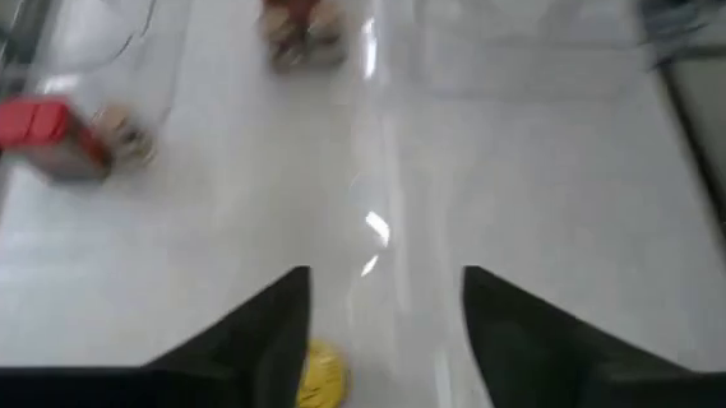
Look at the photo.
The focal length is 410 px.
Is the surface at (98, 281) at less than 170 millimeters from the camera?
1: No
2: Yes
1

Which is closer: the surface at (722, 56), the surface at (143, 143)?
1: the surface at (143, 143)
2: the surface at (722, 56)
1

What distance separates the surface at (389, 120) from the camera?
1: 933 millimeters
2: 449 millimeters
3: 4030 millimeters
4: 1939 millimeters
2

